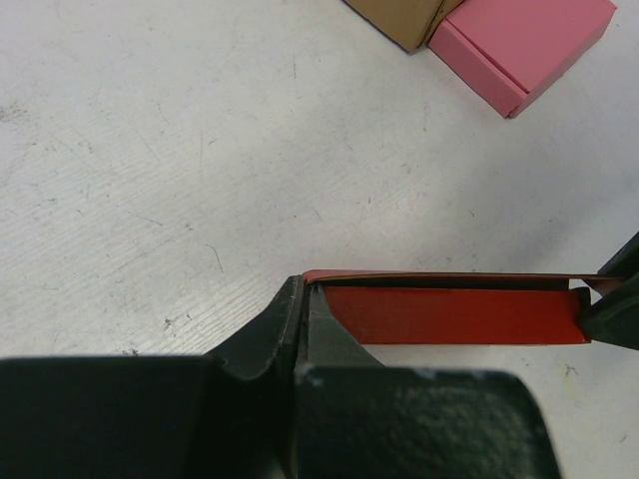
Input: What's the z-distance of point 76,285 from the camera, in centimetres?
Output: 22.2 cm.
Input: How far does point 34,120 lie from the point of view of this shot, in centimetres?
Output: 24.4 cm.
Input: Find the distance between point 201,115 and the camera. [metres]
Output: 0.259 m.
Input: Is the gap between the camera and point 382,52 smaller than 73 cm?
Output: Yes.
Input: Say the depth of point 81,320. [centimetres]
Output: 21.7 cm.
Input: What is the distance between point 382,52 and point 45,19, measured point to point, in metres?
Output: 0.235 m.
